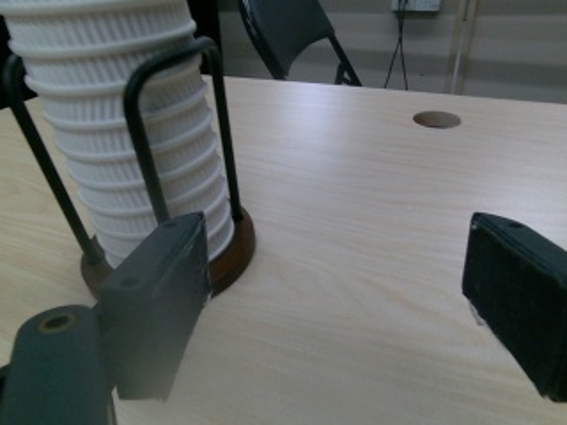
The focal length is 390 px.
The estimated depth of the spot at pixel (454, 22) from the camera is 1354 millimetres.
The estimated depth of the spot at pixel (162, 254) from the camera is 80 millimetres.
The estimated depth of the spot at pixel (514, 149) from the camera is 337 millimetres.
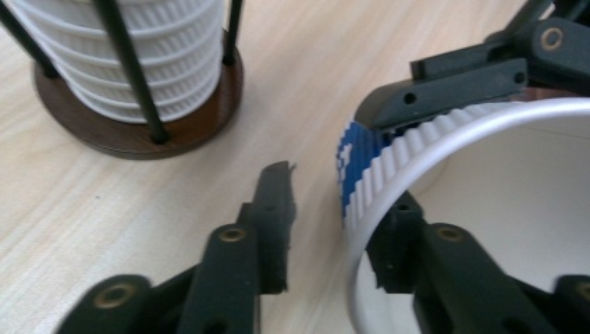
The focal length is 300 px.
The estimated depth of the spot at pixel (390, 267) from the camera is 80 millimetres.
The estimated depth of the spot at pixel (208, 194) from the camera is 165 millimetres.
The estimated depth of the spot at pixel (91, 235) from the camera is 144 millimetres.
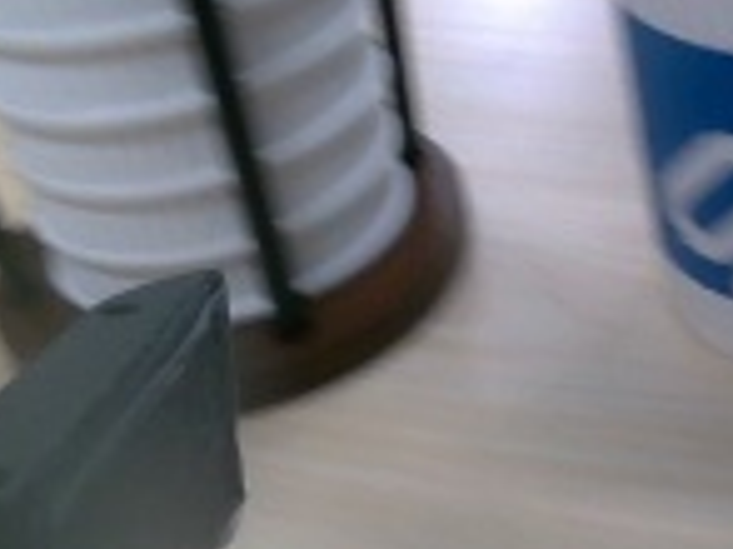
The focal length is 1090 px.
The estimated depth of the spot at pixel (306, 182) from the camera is 213 millimetres.
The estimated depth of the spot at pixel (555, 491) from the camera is 185 millimetres.
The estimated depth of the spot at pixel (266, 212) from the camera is 199 millimetres.
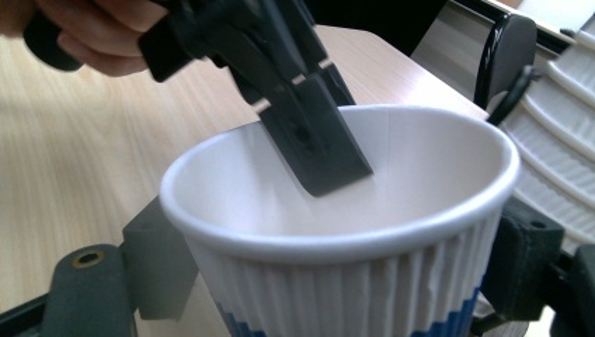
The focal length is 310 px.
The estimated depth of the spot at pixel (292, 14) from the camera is 130 millimetres.
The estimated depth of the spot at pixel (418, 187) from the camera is 92 millimetres.
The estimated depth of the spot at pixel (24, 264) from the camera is 135 millimetres.
